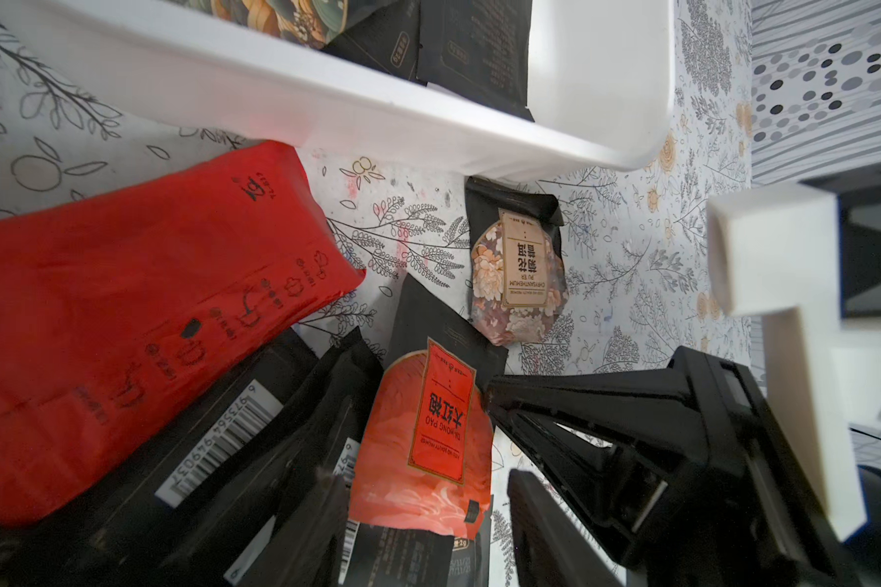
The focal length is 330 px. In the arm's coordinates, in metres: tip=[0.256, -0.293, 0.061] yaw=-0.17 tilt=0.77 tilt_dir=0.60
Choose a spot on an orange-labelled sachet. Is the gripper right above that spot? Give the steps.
Orange-labelled sachet: pixel (424, 435)
Spot straight below the gripper: (380, 456)
Offset right in the picture ≈ 0.022 m
Offset up in the picture ≈ 0.001 m
Picture right, in the arm's axes = (cos(yaw), sin(yaw)) = (cos(-0.17), sin(-0.17)) = (0.986, -0.169)
Picture up, in the arm's axes = (-sin(yaw), cos(yaw)) = (0.169, 0.986)
Move = offset right × picture right + offset up × picture up = 0.022 × (0.986, -0.169) + 0.001 × (0.169, 0.986) = (0.022, -0.003) m
New position = tip + move = (0.256, -0.293) + (0.022, -0.003) = (0.278, -0.296) m
Length of the move = √(0.022² + (-0.003)²) = 0.022 m
Lined up (within 0.02 m)? 0.022 ≥ 0.02, so no
